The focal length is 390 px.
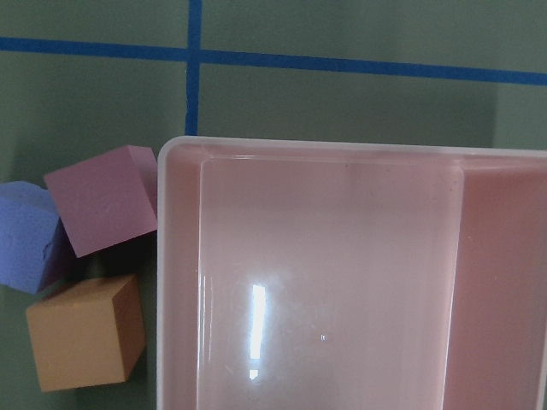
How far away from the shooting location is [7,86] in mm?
303

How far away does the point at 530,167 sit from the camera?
0.858 ft

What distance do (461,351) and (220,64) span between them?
1.015 feet

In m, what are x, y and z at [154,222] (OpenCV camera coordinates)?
(-0.080, 0.013, 0.263)

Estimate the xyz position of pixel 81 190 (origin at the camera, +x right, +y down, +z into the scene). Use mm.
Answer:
(-126, -8, 258)

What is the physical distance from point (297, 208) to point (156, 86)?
14.8 centimetres

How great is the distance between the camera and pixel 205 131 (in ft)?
1.04

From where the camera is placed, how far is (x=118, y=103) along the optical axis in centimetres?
31.0

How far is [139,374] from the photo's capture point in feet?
1.11

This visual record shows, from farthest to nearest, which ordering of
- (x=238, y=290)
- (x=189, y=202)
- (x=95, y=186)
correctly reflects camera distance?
1. (x=238, y=290)
2. (x=189, y=202)
3. (x=95, y=186)

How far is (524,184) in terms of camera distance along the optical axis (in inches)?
10.61

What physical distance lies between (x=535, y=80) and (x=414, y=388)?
284 mm

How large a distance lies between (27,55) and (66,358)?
0.23 metres

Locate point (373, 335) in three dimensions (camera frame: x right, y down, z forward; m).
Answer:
(0.086, 0.115, 0.342)

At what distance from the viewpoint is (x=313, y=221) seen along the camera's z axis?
0.33 meters

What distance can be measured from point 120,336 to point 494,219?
28.8 cm

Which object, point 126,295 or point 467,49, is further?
point 467,49

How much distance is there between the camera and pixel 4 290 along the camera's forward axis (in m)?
0.32

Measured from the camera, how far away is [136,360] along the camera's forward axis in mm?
303

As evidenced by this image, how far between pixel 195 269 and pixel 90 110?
15.0 centimetres

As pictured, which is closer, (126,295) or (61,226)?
(61,226)

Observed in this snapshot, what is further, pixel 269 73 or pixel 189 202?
pixel 269 73

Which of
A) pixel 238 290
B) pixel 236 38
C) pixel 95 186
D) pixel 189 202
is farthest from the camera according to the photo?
pixel 238 290
